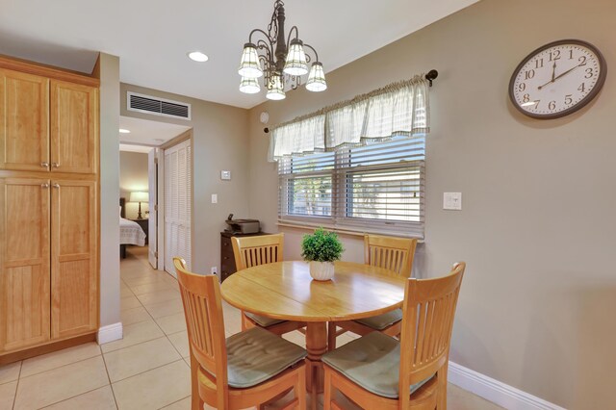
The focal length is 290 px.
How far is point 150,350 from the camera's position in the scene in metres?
2.34

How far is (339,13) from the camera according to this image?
196 centimetres

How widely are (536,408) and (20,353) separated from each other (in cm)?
350

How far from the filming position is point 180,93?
3.43 m

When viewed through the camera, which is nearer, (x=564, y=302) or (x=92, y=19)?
(x=564, y=302)

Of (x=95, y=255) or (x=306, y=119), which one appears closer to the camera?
(x=95, y=255)

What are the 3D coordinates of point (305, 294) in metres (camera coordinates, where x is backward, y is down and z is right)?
(-1.45, 0.45, -0.01)

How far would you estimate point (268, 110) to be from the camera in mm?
3680

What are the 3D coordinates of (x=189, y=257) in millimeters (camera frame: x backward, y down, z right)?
(-3867, 709, -1606)

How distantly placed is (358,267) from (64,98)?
2632mm

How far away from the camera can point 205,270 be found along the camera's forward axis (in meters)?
3.72

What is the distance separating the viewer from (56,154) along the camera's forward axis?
2.24m

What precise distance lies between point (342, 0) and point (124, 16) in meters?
1.52

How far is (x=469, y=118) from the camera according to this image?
1874 mm

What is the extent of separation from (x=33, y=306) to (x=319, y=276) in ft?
7.36

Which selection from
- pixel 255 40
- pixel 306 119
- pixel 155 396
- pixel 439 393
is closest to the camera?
pixel 439 393

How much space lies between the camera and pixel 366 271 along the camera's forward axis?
1884 mm

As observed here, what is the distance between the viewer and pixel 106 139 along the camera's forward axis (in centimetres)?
245

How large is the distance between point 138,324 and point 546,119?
361 centimetres

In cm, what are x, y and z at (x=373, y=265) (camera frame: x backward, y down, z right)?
(-222, 47, 51)

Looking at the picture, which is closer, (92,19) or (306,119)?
(92,19)

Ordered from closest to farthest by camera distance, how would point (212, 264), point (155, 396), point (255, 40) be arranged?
point (155, 396)
point (255, 40)
point (212, 264)

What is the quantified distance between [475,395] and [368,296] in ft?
3.83
